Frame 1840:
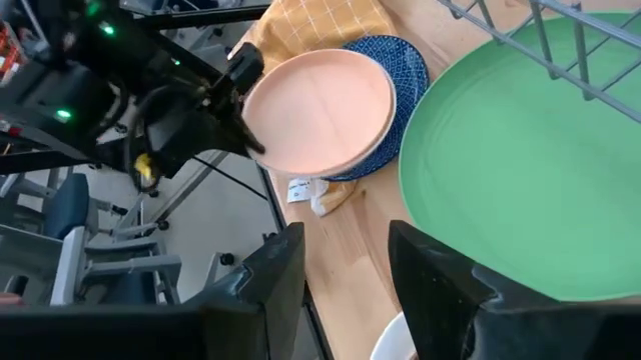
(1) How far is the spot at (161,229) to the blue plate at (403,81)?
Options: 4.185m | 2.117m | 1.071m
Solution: 2.117m
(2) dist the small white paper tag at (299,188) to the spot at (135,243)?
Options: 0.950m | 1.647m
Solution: 0.950m
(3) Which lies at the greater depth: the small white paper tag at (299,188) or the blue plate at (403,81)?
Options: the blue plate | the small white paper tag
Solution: the small white paper tag
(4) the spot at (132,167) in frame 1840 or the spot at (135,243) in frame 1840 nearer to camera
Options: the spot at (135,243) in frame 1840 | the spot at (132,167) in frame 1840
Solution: the spot at (132,167) in frame 1840
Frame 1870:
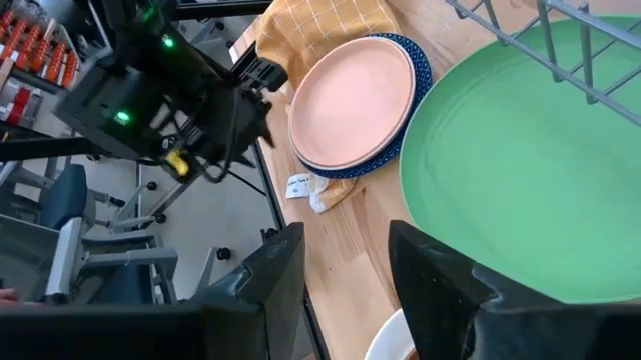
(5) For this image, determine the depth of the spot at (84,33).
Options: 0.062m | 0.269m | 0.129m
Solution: 0.269m
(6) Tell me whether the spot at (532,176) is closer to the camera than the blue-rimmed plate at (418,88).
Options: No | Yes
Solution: Yes
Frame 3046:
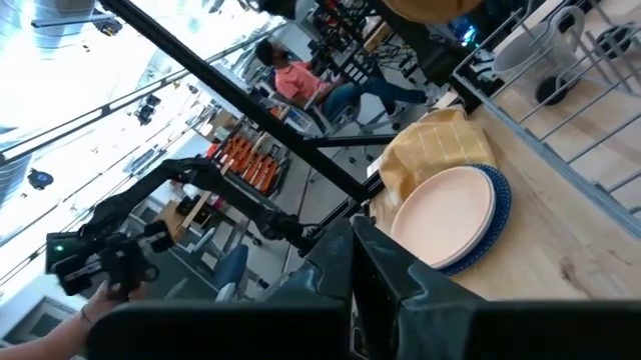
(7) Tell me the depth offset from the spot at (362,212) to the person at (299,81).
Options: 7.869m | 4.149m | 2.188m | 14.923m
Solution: 2.188m
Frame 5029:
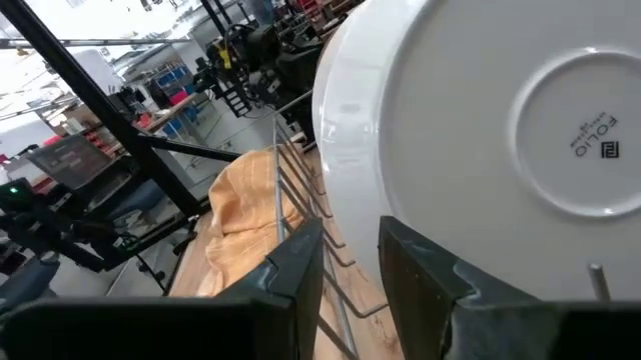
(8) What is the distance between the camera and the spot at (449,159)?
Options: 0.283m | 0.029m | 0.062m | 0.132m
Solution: 0.132m
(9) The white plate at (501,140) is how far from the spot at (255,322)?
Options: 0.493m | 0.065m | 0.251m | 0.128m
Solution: 0.128m
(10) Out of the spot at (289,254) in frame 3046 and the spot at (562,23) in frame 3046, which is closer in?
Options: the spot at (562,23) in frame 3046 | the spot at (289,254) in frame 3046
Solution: the spot at (562,23) in frame 3046
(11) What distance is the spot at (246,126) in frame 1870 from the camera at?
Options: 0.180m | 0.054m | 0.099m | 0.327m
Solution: 0.327m
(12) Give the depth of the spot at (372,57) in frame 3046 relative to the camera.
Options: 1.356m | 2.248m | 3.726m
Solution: 2.248m
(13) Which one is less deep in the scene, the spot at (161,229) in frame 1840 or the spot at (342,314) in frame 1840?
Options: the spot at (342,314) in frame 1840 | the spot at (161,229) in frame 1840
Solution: the spot at (342,314) in frame 1840
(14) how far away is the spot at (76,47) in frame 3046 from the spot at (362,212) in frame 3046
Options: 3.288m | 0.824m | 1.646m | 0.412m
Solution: 3.288m
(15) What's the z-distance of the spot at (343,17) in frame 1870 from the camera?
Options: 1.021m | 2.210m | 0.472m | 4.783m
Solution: 0.472m
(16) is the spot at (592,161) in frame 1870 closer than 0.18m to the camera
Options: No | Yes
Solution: No
